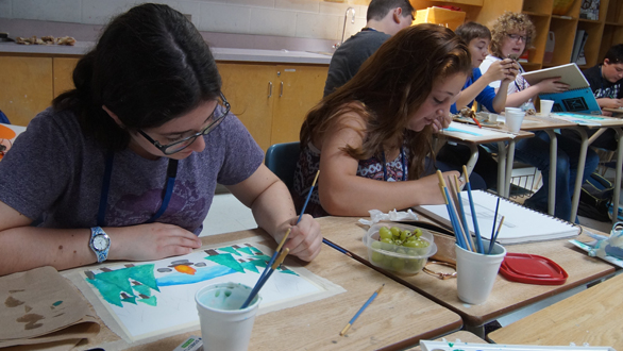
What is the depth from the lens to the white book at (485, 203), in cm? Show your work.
Opposite edges: (412, 208), (580, 230)
Real span parallel to the image plane ≈ 38.3 cm
Span in pixels = sqrt((580 - 412)^2 + (230 - 208)^2) = 169 px
Focal length ≈ 560 px
Distance = focal length * real span / span in pixels = 560 * 38.3 / 169 = 126.9 cm
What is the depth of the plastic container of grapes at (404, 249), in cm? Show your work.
Opposite edges: (366, 249), (436, 249)
Real span parallel to the image plane ≈ 12.4 cm
Span in pixels = 436 - 366 = 70 px
Distance = focal length * real span / span in pixels = 560 * 12.4 / 70 = 99.2 cm
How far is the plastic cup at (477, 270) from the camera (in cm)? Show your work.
Opposite edges: (503, 246), (461, 301)
Real span parallel to the image plane ≈ 10.7 cm
Span in pixels = sqrt((503 - 461)^2 + (301 - 246)^2) = 69 px
Distance = focal length * real span / span in pixels = 560 * 10.7 / 69 = 86.8 cm
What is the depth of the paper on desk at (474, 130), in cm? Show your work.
Opposite edges: (448, 126), (512, 137)
Real span parallel to the image plane ≈ 31.5 cm
Span in pixels = sqrt((512 - 448)^2 + (137 - 126)^2) = 65 px
Distance = focal length * real span / span in pixels = 560 * 31.5 / 65 = 271.4 cm
